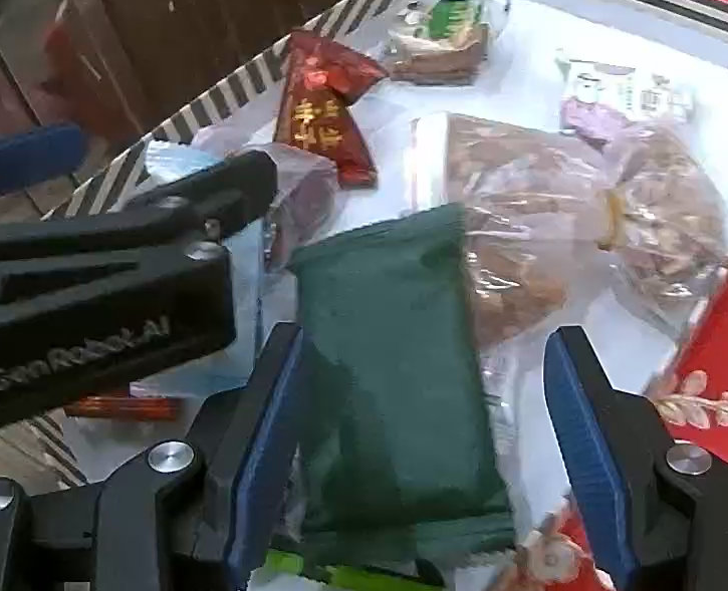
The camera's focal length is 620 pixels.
Is the surface at (x=321, y=54) set back farther from the camera than the surface at (x=127, y=239)? Write 1 for yes and 0 for no. -> 1
What is the range offset of the surface at (x=591, y=279) behind the surface at (x=715, y=470)? [cm] Number only. -> 11.0
Depth estimate for the surface at (x=503, y=47), please. [cm] Number only. -> 29.2
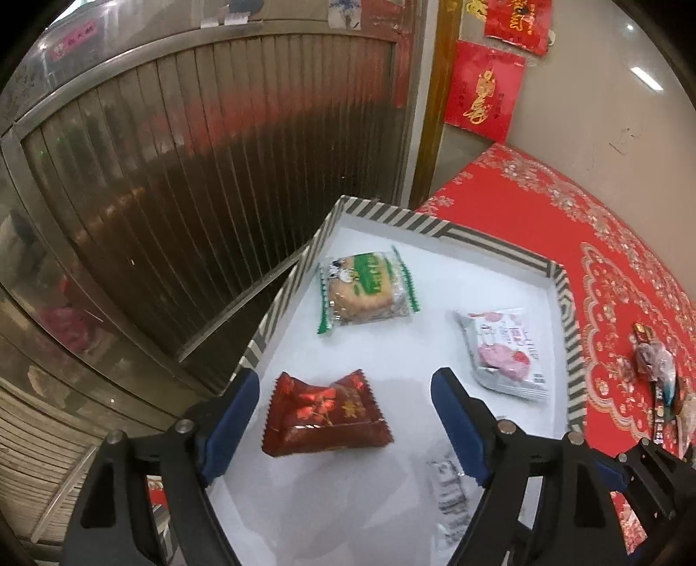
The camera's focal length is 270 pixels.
Is the surface at (x=253, y=368) set back farther from the camera than the surface at (x=218, y=128)? Write 1 for yes and 0 for no. -> 0
What is the range offset of the surface at (x=273, y=214) behind the surface at (x=245, y=466)? [cm] Number only. -> 27.7
Depth estimate for the surface at (x=454, y=505), please. [cm] Number only. -> 10.4
